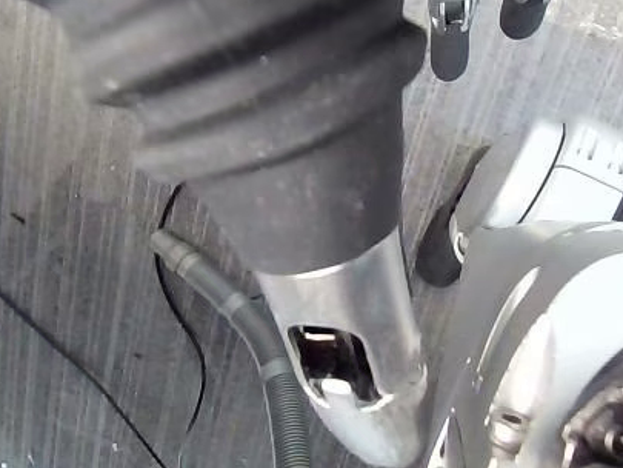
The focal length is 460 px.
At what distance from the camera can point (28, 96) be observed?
0.652 meters

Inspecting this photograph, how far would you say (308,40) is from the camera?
5.4 cm

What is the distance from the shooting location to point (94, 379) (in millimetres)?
763

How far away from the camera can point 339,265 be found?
0.075 m

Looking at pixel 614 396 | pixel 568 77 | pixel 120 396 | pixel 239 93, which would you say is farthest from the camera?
pixel 120 396

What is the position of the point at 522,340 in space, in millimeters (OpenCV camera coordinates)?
(45, 23, 96)

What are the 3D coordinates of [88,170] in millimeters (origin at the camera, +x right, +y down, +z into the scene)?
(-309, -88, 666)

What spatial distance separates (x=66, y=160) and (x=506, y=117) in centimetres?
59.8

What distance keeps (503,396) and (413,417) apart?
38 mm

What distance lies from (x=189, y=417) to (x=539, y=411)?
75.0cm

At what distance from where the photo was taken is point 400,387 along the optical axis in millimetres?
114

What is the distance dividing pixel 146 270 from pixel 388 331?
64.8 centimetres

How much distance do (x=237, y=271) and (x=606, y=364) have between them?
608 millimetres

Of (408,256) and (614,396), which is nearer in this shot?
(614,396)

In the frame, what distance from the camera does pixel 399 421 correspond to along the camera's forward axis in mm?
122

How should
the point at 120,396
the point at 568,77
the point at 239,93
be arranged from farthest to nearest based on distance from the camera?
1. the point at 120,396
2. the point at 568,77
3. the point at 239,93

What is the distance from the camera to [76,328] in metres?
0.742

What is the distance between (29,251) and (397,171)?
0.777 meters

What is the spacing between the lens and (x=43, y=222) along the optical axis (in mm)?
701

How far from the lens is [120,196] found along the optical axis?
66.9cm

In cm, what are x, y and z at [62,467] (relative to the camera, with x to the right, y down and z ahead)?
(-43.0, 40.4, 82.4)

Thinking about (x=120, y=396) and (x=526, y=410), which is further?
(x=120, y=396)
